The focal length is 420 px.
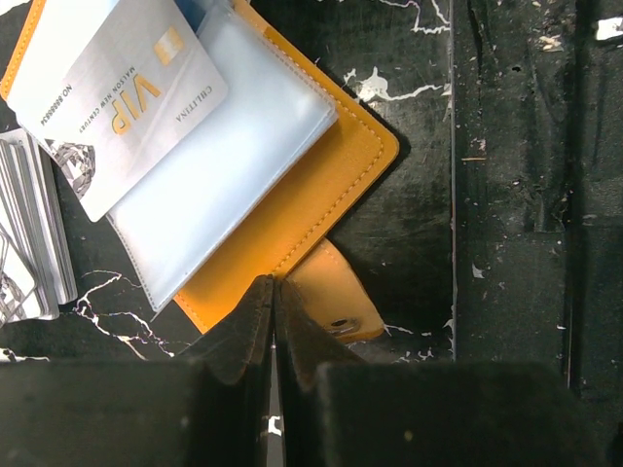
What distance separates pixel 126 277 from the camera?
18.8 centimetres

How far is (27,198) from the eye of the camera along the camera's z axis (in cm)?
18.6

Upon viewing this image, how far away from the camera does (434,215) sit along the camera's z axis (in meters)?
0.14

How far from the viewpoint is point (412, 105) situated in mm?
133

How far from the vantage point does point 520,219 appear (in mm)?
139

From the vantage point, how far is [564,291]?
0.450ft

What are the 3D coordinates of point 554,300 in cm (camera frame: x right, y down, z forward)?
(7.7, 2.1, 13.9)

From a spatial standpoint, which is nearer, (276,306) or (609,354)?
(276,306)

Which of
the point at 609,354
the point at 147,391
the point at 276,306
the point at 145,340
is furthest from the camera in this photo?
the point at 145,340

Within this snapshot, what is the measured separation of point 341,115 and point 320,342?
7.3 centimetres

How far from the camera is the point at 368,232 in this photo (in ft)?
0.48

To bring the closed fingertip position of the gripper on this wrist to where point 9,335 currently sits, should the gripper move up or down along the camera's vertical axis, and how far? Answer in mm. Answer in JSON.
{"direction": "down", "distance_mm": 40}

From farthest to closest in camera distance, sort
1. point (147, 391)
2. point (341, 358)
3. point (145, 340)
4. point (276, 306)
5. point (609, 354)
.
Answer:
1. point (145, 340)
2. point (609, 354)
3. point (276, 306)
4. point (341, 358)
5. point (147, 391)

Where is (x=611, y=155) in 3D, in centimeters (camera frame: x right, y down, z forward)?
(8.3, -2.2, 12.3)

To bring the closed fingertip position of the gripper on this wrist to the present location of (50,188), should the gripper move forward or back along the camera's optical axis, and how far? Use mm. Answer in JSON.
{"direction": "forward", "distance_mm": 41}

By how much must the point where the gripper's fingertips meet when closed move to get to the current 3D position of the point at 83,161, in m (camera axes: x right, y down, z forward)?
(-0.076, -0.048, 0.010)

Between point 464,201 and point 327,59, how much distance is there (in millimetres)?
65

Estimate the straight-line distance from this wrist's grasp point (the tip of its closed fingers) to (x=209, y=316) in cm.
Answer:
3.3

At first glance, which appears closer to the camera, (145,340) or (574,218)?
(574,218)

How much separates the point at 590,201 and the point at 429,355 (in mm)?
68

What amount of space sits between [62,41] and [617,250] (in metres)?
0.20

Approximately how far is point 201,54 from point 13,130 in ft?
0.39

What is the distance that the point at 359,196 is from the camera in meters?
0.13

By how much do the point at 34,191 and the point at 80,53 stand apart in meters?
0.08

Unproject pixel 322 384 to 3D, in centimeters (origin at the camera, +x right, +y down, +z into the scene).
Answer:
(0.1, 1.2, 3.3)

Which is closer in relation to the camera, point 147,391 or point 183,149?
point 147,391

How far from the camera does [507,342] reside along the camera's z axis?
148 millimetres
